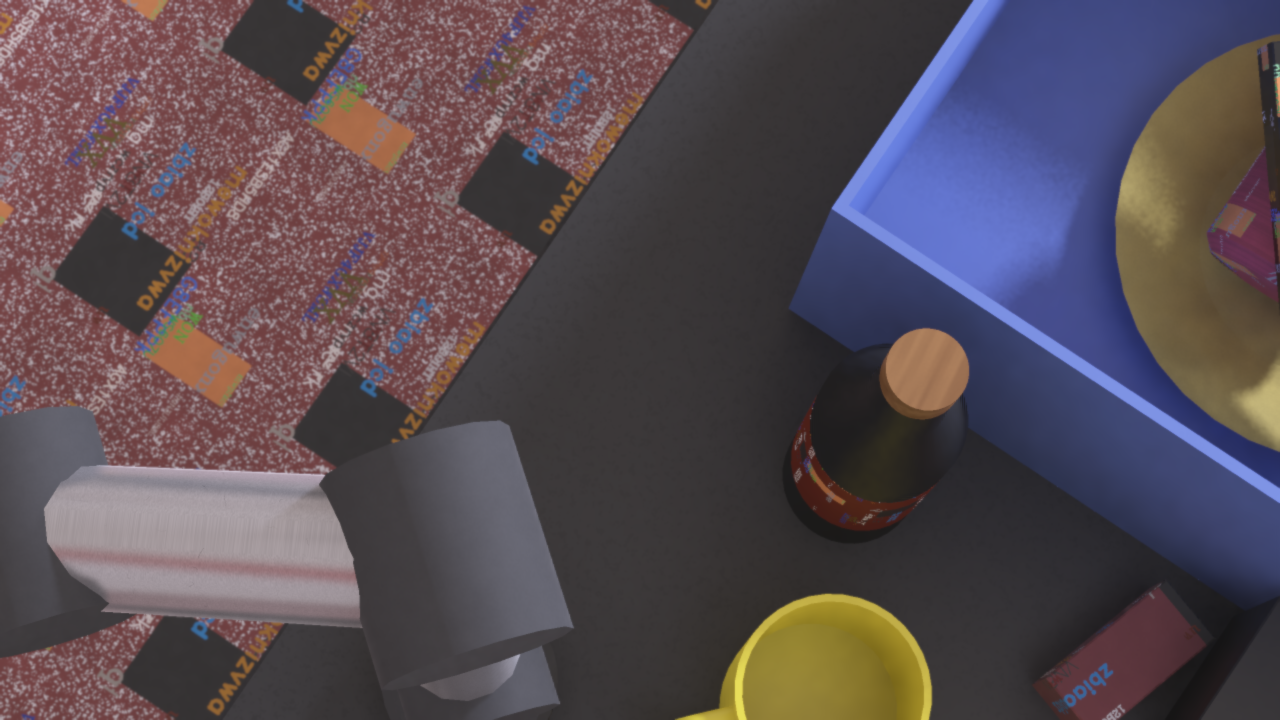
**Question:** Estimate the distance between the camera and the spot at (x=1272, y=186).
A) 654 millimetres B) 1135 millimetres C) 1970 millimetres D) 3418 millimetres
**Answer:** B

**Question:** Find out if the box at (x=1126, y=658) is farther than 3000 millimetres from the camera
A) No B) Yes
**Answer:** A

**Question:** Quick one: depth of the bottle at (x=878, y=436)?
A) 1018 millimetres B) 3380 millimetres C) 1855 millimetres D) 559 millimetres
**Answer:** A

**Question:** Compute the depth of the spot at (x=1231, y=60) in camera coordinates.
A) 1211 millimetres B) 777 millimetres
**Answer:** A

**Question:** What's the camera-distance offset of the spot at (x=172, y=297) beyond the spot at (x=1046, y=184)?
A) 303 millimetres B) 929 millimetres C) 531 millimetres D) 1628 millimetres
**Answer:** B

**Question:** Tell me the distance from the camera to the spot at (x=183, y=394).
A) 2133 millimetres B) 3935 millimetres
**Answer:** A

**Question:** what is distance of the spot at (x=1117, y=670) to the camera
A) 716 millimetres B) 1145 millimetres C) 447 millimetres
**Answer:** B

